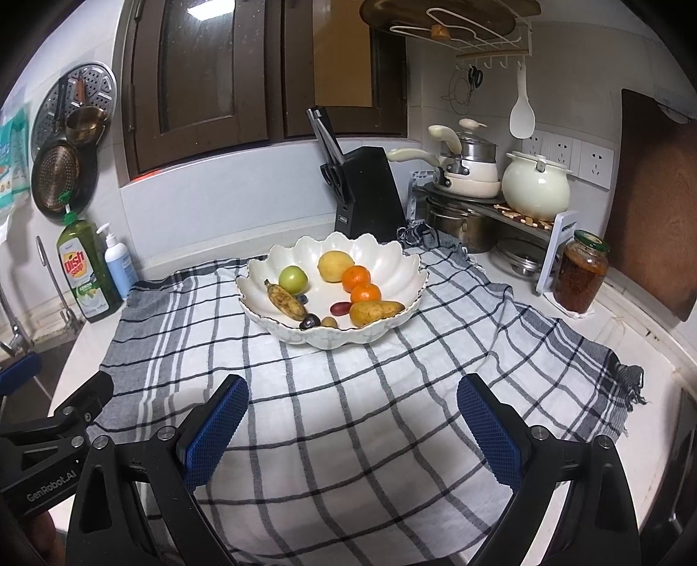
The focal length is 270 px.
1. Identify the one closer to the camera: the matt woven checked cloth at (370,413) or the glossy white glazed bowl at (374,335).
the matt woven checked cloth
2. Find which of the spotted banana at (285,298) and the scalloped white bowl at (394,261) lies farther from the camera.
the scalloped white bowl
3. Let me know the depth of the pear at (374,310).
34.5 centimetres
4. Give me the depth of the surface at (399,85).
59.0 centimetres
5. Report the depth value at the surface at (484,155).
49.4 centimetres
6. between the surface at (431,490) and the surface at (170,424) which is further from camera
the surface at (170,424)
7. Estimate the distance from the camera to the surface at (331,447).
23.8 centimetres
